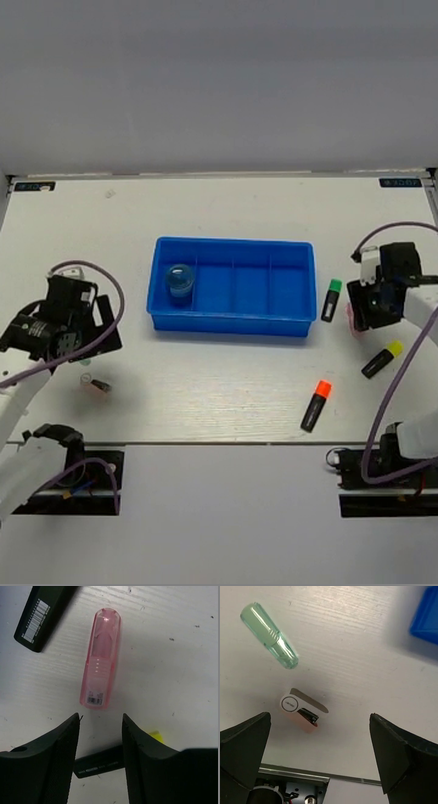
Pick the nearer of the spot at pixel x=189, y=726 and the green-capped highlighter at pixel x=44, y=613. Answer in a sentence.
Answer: The green-capped highlighter at pixel x=44, y=613 is closest.
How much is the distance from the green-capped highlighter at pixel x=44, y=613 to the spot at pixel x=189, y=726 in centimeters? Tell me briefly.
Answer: Estimated: 17.1 cm.
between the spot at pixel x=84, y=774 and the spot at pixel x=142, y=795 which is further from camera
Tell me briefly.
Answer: Farther: the spot at pixel x=84, y=774
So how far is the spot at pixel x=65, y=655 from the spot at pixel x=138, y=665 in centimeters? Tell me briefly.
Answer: Somewhere around 6.5 cm.
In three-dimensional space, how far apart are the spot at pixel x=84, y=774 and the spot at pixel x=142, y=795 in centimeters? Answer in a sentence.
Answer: They're about 14.2 cm apart.
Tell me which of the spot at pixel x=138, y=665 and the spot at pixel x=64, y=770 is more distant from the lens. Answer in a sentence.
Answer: That's the spot at pixel x=138, y=665.
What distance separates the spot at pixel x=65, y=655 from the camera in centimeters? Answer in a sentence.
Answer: That's 15.5 cm.
